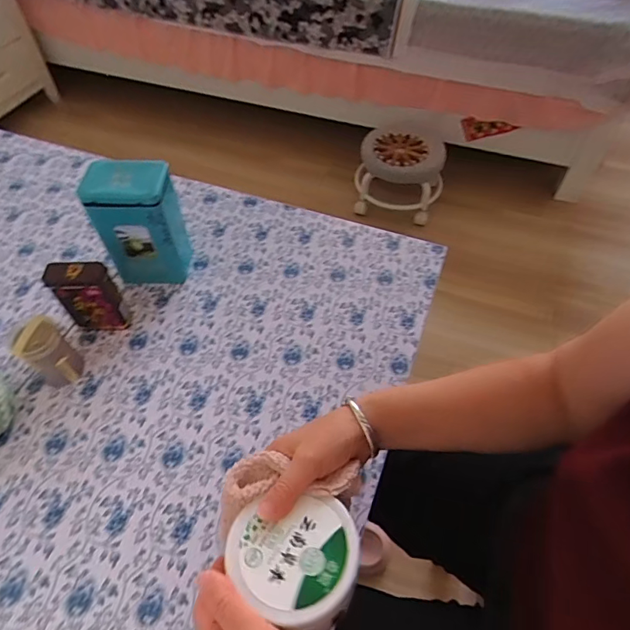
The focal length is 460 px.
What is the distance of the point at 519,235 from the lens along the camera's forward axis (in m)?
1.541

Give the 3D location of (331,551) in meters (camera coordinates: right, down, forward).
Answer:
(0.012, 0.164, 0.316)

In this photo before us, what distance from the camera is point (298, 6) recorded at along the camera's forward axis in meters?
1.410

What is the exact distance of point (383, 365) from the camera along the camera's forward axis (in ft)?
1.714

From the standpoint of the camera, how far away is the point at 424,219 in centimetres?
151.2

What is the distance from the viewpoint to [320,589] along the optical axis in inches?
11.75

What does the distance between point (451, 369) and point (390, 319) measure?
2.269 feet

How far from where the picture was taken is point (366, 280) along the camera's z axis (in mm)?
597

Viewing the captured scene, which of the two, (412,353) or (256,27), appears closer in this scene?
(412,353)

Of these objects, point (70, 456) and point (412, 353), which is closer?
point (70, 456)

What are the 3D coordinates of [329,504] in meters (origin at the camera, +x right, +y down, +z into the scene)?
(0.011, 0.141, 0.339)

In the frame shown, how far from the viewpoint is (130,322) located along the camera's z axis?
1.815 ft

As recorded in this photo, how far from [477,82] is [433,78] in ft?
0.446

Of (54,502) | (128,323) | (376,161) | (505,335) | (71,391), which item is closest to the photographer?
(54,502)

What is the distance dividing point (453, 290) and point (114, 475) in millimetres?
1133

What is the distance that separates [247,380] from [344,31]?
1332 millimetres

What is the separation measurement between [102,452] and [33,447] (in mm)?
73

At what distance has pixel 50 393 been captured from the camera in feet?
1.632

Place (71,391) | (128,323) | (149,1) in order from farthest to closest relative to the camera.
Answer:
(149,1)
(128,323)
(71,391)

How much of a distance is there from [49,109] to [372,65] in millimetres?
1429

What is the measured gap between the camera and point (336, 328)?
0.552 m

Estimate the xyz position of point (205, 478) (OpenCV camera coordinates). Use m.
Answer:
(-0.107, 0.159, 0.445)

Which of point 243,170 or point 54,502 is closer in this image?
point 54,502
